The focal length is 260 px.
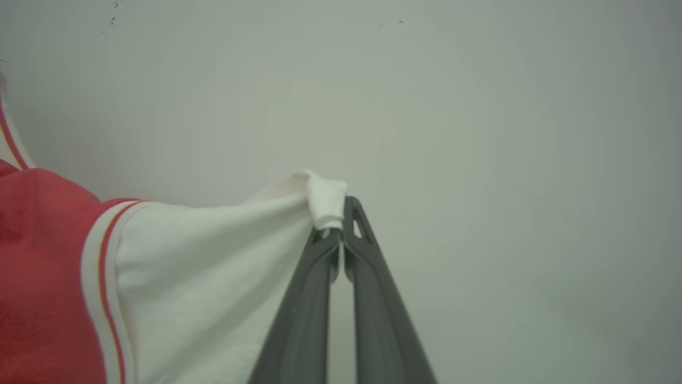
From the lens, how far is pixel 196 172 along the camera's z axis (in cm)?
30.4

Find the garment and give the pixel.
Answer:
[202,277]

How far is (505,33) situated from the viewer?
322 millimetres

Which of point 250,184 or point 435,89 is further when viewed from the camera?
point 435,89

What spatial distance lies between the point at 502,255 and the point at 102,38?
545 mm

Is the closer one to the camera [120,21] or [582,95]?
[120,21]

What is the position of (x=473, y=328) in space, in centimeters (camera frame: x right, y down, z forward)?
(17.0, 17.8, 32.3)

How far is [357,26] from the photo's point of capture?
30.1 cm

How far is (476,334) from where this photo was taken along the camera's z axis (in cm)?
32.3

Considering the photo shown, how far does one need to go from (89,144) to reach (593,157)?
0.637 m

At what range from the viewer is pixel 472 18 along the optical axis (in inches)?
12.69

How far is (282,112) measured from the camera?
0.297 m

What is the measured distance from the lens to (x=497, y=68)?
1.077 ft

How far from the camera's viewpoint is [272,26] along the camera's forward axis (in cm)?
28.6

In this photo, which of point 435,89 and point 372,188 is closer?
point 372,188

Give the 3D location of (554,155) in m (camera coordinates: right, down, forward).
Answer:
(0.283, -0.044, 0.331)

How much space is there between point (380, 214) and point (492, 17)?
0.289m

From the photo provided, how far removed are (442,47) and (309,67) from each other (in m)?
0.175
